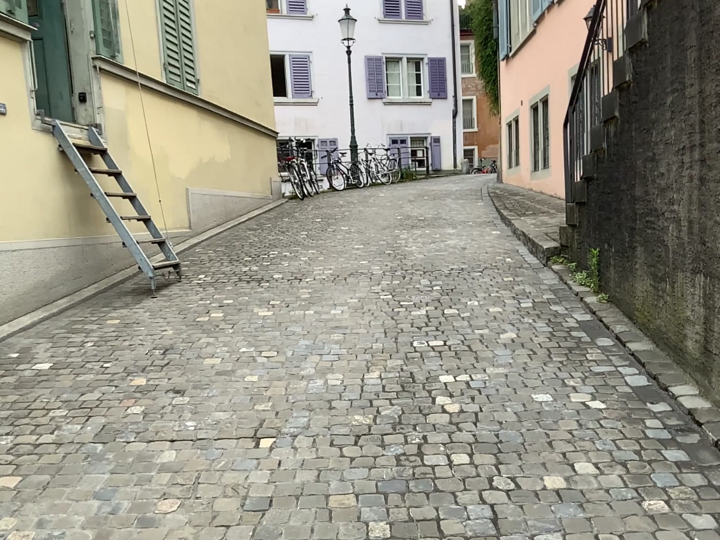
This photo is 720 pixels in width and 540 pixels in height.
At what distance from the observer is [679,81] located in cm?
363

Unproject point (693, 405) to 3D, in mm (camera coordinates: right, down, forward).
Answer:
(1579, 641, 3428)

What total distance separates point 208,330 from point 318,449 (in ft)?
6.65

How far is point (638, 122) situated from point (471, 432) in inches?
86.7

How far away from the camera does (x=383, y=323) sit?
491cm

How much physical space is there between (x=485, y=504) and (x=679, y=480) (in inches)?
30.9

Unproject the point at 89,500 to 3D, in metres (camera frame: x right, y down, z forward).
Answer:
(-1.03, 0.88, 2.74)

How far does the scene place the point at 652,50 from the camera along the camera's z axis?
4006 millimetres

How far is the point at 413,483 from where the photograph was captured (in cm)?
281

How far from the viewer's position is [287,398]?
3.70 m

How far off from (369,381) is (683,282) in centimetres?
168

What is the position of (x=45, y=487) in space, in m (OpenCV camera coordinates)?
(-1.25, 0.86, 2.85)

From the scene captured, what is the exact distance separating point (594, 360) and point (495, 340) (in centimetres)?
64

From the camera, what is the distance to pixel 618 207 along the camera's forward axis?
4.74m

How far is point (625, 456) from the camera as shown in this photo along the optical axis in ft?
9.81

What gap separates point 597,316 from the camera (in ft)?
16.0

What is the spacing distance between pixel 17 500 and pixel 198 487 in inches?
26.7

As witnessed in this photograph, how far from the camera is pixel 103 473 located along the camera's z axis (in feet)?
9.71
